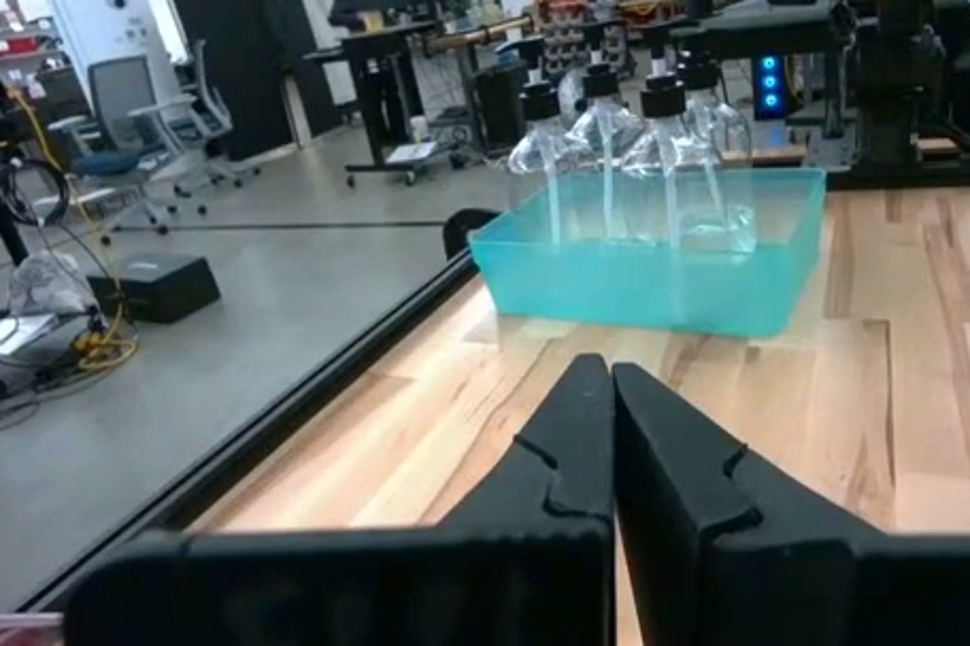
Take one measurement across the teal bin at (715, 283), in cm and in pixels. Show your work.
Physical span ≈ 10.2 cm
Edge pixels: (647, 181), (647, 326)
Span in pixels = 326 − 181 = 145 px
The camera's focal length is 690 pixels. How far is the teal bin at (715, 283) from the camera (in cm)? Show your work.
Depth = focal length × physical span / span in pixels = 690 × 10.2 / 145 = 48.5 cm
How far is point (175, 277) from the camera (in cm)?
272.5
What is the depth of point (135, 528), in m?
0.361
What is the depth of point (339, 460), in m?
0.405
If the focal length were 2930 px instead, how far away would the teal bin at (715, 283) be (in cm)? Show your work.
Depth = focal length × physical span / span in pixels = 2930 × 10.2 / 145 = 206.1 cm
